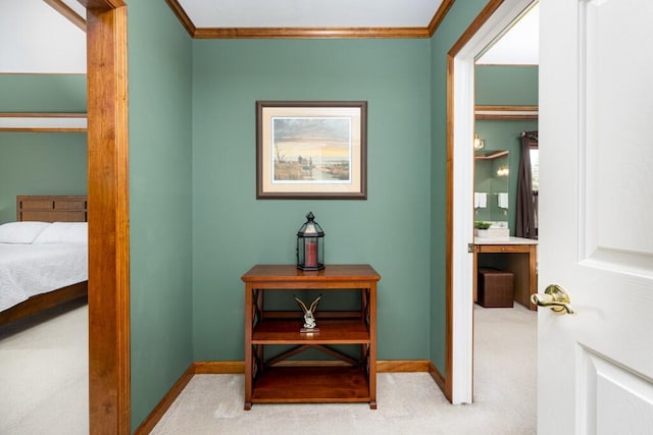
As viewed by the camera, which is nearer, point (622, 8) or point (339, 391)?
point (622, 8)

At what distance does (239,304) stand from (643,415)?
7.67ft

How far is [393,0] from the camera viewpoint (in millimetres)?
2262

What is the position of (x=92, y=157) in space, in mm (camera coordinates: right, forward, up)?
(-1064, 1653, 274)

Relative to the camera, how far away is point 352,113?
265 centimetres

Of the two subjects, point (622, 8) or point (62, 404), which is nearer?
point (622, 8)

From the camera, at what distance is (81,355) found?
9.43 feet

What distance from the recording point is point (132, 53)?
5.82 ft

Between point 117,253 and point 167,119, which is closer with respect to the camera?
point 117,253

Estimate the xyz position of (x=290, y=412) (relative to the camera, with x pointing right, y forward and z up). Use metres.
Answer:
(-0.21, 2.13, -1.14)

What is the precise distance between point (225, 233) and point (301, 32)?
156cm

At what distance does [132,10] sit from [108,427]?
1950mm

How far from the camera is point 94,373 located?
165 cm

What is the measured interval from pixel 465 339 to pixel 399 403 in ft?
1.85

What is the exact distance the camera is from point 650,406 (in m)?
0.70

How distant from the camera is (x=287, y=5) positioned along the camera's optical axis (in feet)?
7.61

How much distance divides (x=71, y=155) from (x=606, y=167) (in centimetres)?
585

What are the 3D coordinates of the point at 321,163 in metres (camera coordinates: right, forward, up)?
(-0.03, 2.66, 0.40)

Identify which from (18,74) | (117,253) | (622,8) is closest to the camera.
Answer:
(622,8)

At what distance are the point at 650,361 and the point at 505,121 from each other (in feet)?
15.7

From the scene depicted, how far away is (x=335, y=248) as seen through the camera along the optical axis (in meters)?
2.67

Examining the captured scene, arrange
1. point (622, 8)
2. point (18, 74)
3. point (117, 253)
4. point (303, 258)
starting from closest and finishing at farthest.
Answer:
point (622, 8) → point (117, 253) → point (303, 258) → point (18, 74)

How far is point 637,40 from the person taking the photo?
729 mm
